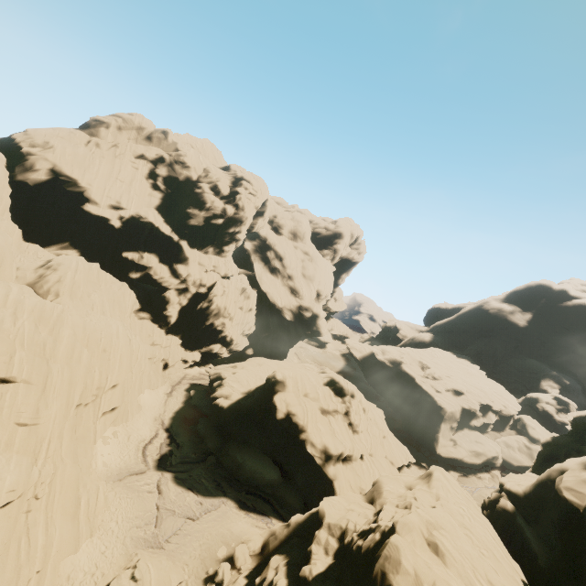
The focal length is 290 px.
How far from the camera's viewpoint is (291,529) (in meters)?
22.2

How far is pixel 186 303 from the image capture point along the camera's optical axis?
1950 inches

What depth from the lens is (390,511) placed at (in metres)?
19.4

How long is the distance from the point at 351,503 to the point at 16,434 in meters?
23.3

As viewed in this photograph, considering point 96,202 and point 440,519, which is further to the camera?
point 96,202

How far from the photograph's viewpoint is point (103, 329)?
3122 centimetres

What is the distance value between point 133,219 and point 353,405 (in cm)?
4409

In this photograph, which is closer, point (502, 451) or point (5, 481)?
point (5, 481)

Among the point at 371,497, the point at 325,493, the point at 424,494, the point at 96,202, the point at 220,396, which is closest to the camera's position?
the point at 424,494

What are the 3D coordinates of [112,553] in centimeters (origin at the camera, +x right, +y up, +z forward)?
(-1238, -1784, 2006)

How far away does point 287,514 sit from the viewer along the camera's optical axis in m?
28.4

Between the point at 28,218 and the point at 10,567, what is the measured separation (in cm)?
4304

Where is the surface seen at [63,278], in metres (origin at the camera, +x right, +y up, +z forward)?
(-25.96, 1.61, 33.16)

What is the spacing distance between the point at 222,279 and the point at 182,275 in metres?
6.88

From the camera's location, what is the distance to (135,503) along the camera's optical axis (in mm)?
24172

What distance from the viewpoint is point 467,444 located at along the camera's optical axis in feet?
167

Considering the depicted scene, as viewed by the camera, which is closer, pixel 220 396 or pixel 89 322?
pixel 89 322

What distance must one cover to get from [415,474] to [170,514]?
34.2 m

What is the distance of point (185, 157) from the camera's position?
55.0m

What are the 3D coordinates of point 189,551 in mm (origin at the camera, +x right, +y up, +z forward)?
(-7690, -19312, 21875)

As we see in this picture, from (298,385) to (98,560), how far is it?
20636mm

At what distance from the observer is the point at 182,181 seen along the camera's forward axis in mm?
54500

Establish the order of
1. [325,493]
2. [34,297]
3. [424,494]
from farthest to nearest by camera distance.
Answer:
[325,493], [34,297], [424,494]
